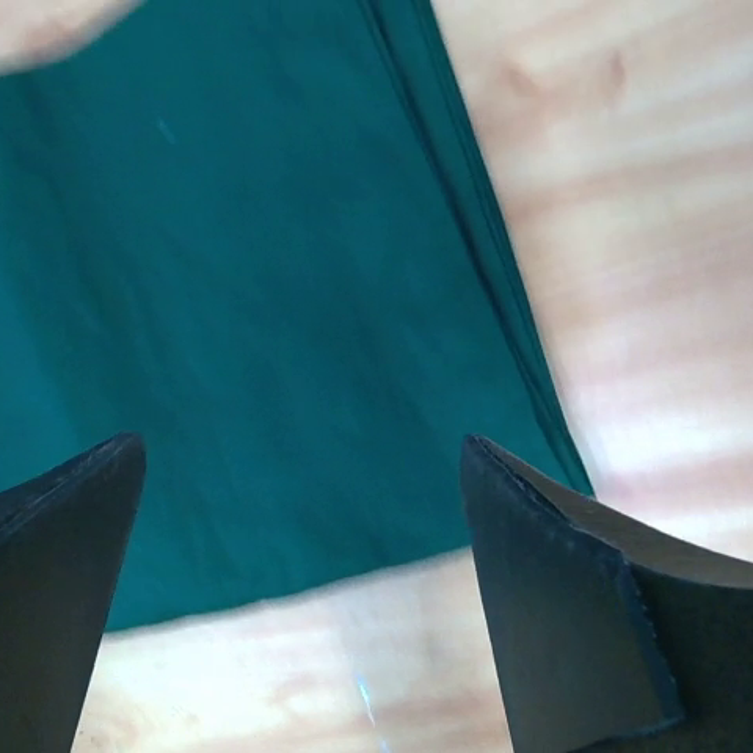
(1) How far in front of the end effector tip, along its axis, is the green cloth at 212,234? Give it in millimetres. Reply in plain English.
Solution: The remaining forward travel before the fingers are even with the green cloth at 212,234 is 169 mm.
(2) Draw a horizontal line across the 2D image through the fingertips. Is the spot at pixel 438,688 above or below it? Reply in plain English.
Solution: In the 2D image, the spot at pixel 438,688 is below the fingertips.
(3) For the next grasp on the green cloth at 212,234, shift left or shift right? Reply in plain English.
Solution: Measured against the claw, the green cloth at 212,234 lies left.
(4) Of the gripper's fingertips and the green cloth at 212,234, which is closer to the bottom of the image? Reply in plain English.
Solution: The gripper's fingertips are nearer the bottom of the image than the green cloth at 212,234.
